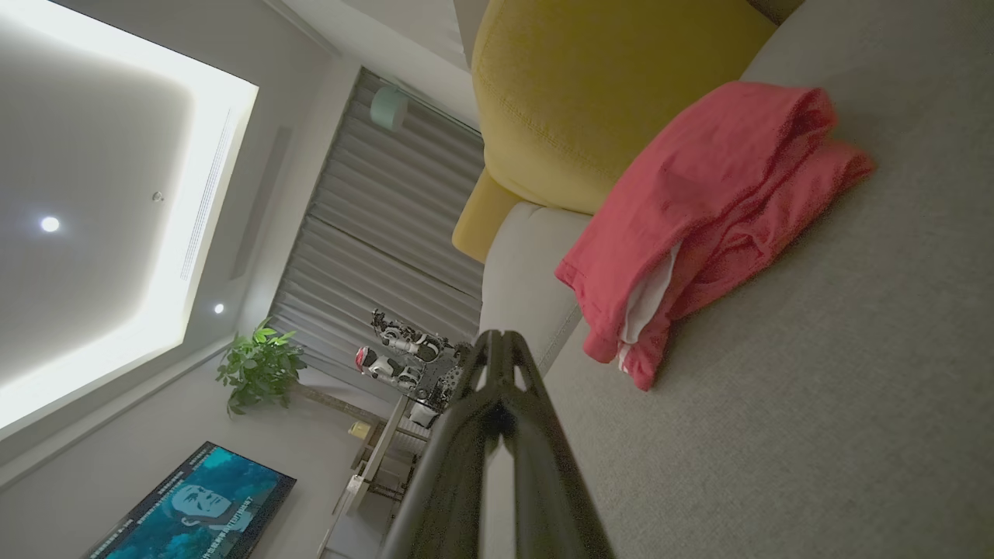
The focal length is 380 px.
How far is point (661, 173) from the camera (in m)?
0.257
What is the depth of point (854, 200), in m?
0.191
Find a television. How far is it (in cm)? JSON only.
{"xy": [202, 517], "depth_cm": 225.1}
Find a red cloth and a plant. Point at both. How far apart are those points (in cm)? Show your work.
Red cloth: pixel (740, 171), depth ≈ 22.3 cm
Plant: pixel (260, 366), depth ≈ 321.6 cm
Difference across the image ≈ 222.1 cm
Depth difference = 321.6 - 22.3 = 299.3 cm
Straight-line distance = sqrt(difference across the image^2 + depth difference^2) = sqrt(222.1^2 + 299.3^2) = 372.7 cm
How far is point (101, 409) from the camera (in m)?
2.503
